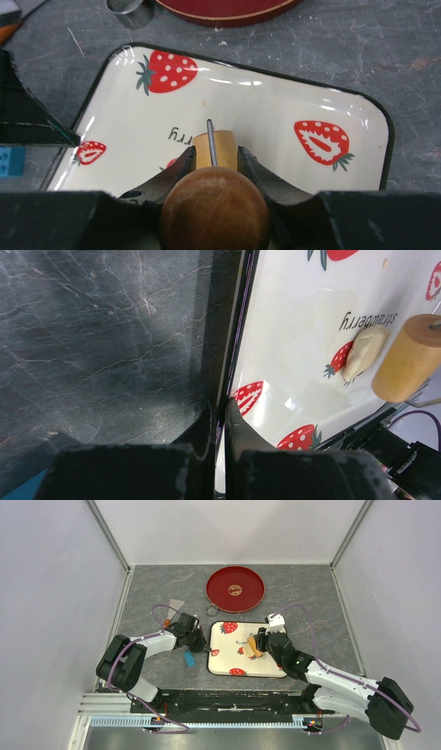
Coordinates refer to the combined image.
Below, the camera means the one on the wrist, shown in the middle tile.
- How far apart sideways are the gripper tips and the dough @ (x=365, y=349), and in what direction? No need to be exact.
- Right: 139 mm.
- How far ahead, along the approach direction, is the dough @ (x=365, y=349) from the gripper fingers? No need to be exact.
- 77 mm.
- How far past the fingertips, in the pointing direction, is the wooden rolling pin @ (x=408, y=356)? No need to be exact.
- 58 mm.
